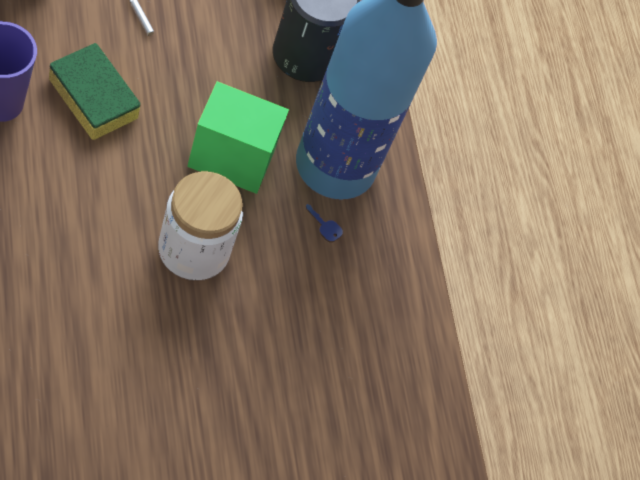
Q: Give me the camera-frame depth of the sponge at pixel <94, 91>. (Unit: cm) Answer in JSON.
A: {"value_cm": 149}
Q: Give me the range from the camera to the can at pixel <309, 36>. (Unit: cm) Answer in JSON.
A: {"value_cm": 151}
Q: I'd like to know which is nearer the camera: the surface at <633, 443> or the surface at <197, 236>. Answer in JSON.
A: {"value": "surface at <197, 236>"}
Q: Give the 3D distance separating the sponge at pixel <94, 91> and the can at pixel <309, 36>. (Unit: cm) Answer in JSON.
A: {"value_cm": 23}
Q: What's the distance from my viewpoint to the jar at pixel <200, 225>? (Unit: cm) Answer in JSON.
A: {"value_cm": 136}
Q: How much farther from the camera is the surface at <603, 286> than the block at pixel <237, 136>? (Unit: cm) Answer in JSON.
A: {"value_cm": 99}
